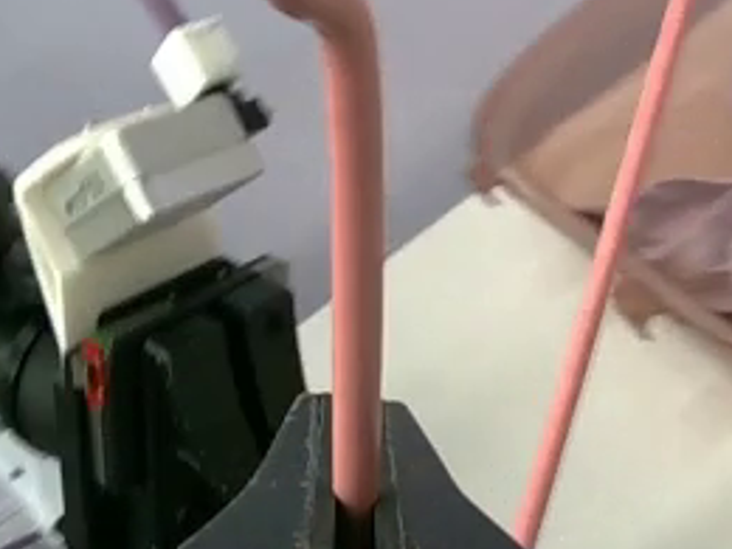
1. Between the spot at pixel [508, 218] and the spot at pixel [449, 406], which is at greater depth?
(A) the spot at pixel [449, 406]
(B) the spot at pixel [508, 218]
(B)
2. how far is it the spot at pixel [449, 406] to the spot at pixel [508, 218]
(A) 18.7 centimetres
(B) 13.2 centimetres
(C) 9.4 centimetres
(A)
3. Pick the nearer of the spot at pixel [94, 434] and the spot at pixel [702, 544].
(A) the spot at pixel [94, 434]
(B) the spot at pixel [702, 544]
(A)
